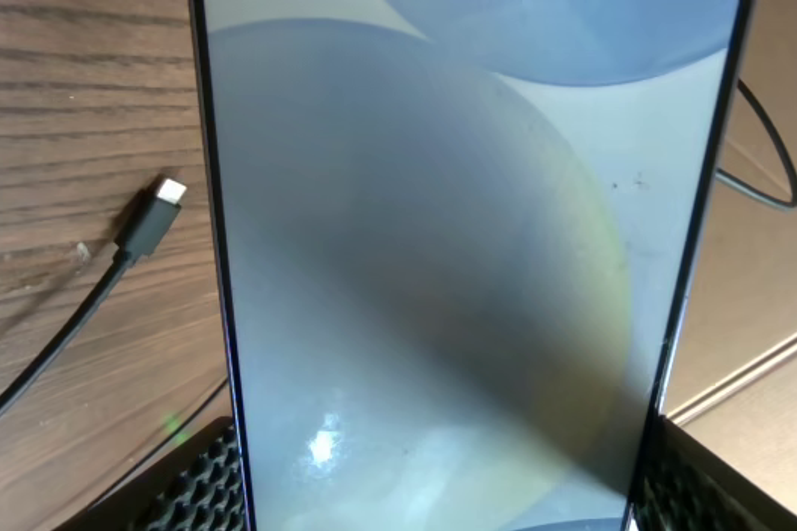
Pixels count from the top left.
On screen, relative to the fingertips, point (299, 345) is higher.
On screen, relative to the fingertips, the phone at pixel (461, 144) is higher.
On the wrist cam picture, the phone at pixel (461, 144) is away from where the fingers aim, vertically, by 5.8 centimetres up.
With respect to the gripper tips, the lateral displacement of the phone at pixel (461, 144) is 0.6 centimetres right.
